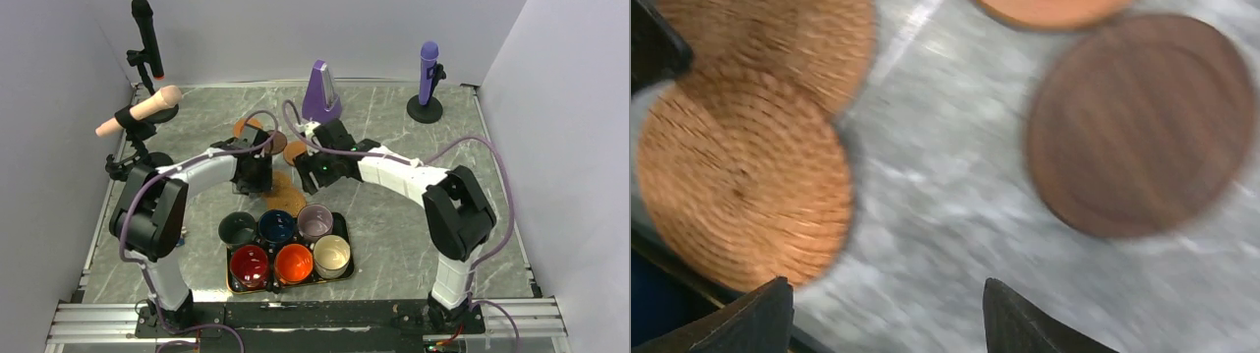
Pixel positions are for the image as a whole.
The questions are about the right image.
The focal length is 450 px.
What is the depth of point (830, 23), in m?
0.19
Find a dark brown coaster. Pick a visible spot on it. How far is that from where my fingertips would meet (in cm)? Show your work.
Where the fingertips would meet: pixel (887, 290), depth ≈ 14.9 cm
Dark brown coaster: pixel (1141, 122), depth ≈ 17.7 cm
Forward = object depth − fingertip depth = 17.7 − 14.9 = 2.8 cm
Right of the fingertips ≈ 10.0 cm
Down from the fingertips ≈ -6.3 cm
Total distance = √(forward² + right² + down²) = √(2.8² + 10.0² + (-6.3)²) = 12.1 cm
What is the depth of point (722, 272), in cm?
21.9
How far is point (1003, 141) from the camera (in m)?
0.19
